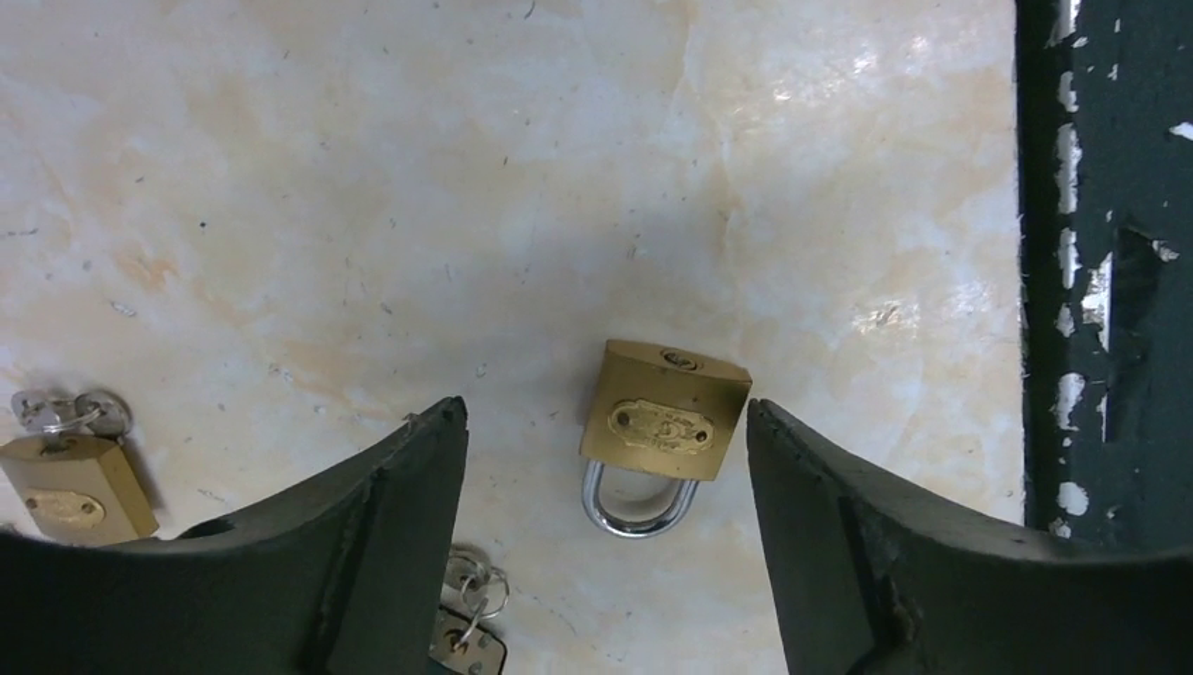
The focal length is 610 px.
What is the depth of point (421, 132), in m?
0.136
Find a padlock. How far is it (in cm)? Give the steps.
Position in the image: (668, 401)
Opposite edges: (585, 426), (722, 460)
Apparent span = sqrt((722 - 585)^2 + (460 - 426)^2) = 141 px
Real span ≈ 3.6 cm
Depth = focal length * real span / apparent span = 610 * 3.6 / 141 = 15.6 cm
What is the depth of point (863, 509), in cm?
8.3
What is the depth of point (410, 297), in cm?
15.3
